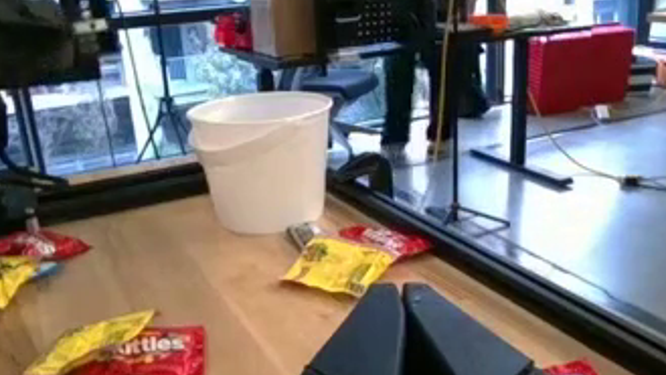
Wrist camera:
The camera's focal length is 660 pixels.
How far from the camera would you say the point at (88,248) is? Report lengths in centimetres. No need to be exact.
64 cm
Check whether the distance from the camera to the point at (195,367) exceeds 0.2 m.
yep
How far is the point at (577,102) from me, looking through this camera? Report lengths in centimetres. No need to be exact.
446 cm
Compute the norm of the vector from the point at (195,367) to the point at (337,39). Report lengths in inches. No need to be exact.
85 in
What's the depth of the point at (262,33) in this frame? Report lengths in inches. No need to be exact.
101 in
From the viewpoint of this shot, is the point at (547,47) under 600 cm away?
yep
